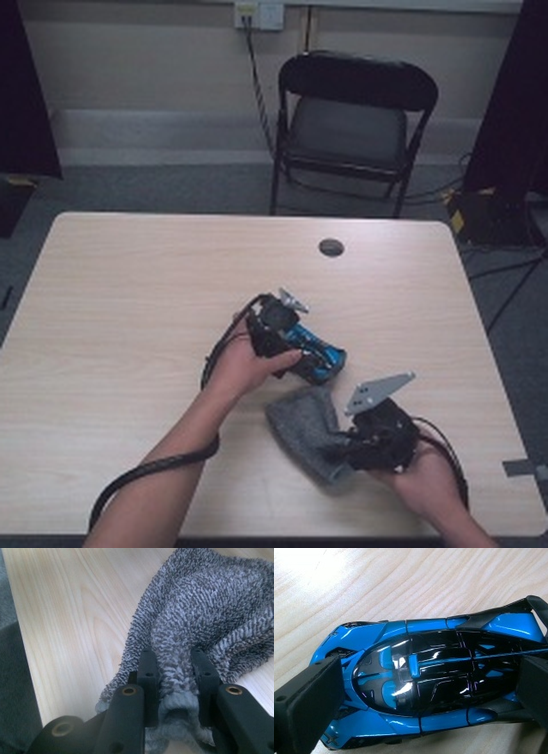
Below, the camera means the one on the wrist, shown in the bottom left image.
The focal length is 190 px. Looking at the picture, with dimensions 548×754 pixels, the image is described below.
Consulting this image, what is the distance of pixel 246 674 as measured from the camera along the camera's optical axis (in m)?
0.104

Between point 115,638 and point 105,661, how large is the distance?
2.0 centimetres

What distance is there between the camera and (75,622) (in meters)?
0.178

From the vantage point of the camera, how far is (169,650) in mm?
91

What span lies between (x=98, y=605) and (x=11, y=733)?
0.199 metres

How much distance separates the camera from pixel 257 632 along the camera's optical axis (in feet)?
0.287

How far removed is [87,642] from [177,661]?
10.2cm

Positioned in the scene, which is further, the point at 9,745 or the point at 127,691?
the point at 9,745

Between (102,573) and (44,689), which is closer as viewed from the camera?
(44,689)

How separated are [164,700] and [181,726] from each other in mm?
14

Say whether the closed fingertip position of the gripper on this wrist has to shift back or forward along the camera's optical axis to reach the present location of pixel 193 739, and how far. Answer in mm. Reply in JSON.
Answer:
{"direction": "back", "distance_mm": 31}

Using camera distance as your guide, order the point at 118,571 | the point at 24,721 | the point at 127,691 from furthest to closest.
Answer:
the point at 24,721, the point at 118,571, the point at 127,691

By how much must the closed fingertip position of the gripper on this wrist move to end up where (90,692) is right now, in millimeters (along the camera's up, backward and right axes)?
(-26, -38, -55)

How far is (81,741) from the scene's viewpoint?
0.057 m

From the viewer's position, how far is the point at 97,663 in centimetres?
15.6

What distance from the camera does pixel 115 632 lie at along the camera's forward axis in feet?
0.532

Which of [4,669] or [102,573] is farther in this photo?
[4,669]

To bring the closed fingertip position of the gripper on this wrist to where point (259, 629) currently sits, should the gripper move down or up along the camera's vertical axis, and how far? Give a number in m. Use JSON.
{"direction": "up", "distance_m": 0.017}

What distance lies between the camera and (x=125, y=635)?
15.8cm

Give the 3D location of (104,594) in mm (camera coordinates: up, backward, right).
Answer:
(53, -180, -30)

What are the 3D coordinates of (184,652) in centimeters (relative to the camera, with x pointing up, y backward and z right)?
(-0.1, -9.0, 2.4)

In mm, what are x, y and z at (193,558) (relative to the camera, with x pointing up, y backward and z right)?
(76, -148, 46)

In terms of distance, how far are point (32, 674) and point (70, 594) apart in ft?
0.278

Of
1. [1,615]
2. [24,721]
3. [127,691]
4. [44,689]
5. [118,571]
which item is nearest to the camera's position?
[127,691]

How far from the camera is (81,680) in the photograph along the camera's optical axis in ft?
0.508

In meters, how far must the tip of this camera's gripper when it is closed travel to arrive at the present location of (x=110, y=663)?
0.058

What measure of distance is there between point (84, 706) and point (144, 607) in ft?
0.286
